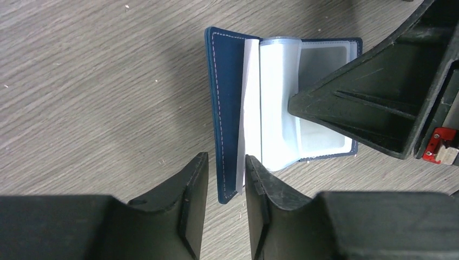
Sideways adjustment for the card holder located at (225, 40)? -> Right 0.1 centimeters.
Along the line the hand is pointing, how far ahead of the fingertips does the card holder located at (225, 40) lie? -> 4.7 centimeters.
